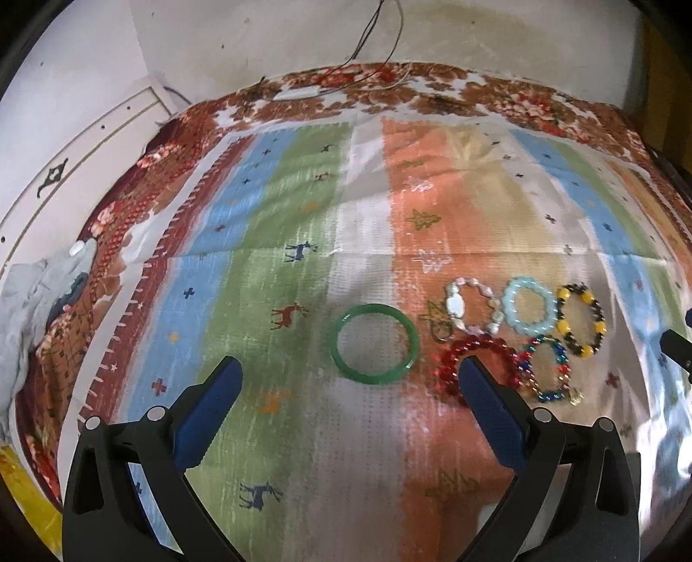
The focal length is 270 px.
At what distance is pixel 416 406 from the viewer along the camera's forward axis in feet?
0.596

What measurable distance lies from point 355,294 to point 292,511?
0.194m

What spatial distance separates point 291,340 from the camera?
0.737ft

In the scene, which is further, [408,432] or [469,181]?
[469,181]

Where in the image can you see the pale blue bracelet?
(530, 310)

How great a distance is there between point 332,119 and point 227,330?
1.706ft

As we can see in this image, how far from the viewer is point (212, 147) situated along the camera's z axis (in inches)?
20.60

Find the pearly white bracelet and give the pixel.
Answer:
(456,308)

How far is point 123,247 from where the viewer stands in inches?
13.59

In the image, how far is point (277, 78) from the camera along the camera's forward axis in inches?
27.29

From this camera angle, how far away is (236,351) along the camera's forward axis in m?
0.222

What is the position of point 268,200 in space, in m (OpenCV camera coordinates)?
(-0.117, -0.122, 0.354)

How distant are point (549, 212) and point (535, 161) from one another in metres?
0.178

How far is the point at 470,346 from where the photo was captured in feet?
0.674

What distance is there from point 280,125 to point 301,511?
69.5cm

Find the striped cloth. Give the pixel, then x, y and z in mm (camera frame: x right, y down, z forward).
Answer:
(302, 215), at (-60, -88, 323)

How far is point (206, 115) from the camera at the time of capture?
2.095 ft

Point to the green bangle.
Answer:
(373,343)

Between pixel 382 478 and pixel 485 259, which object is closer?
pixel 382 478

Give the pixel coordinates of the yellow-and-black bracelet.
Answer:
(582, 320)

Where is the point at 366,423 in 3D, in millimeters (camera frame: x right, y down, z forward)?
(12, 101, 176)

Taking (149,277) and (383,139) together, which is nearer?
(149,277)

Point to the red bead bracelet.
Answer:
(450, 368)
